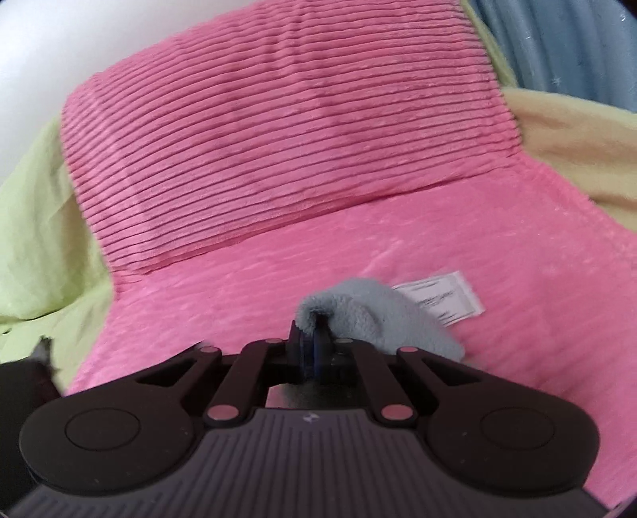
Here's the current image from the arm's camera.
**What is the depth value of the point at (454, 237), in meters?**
I'd say 0.293 meters.

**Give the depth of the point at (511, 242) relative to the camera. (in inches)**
The point at (511, 242) sits about 9.9 inches away.

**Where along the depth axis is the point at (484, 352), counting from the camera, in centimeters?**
About 17.7 centimeters from the camera.

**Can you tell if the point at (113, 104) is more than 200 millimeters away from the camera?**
Yes

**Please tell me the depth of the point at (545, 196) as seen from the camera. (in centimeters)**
I'd estimate 28.8 centimeters.

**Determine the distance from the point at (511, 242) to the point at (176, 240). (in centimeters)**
Just about 50.3 centimeters.

